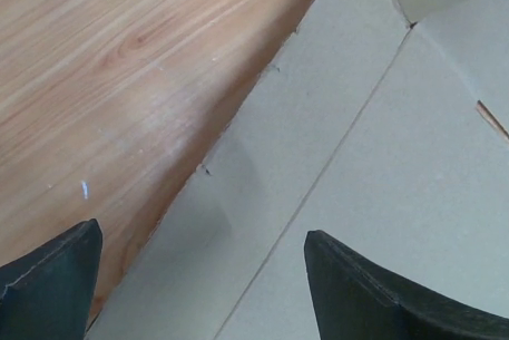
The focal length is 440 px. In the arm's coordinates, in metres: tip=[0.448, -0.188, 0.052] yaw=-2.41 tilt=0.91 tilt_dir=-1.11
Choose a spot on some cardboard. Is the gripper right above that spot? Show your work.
Cardboard: pixel (374, 187)
Going straight down, the gripper lands at: (173, 221)
Error right in the picture ≈ 0.105 m
Error up in the picture ≈ 0.015 m
Picture right, in the arm's axes = (cos(yaw), sin(yaw)) = (cos(-2.41), sin(-2.41)) = (-0.744, -0.668)
Picture up, in the arm's axes = (-sin(yaw), cos(yaw)) = (0.668, -0.744)
Move = error right × picture right + error up × picture up = 0.105 × (-0.744, -0.668) + 0.015 × (0.668, -0.744) = (-0.068, -0.081) m
Target = tip + move = (0.448, -0.188) + (-0.068, -0.081) = (0.380, -0.269) m
Distance to move = √((-0.068)² + (-0.081)²) = 0.106 m
Lined up (within 0.02 m)? 0.106 ≥ 0.02, so no
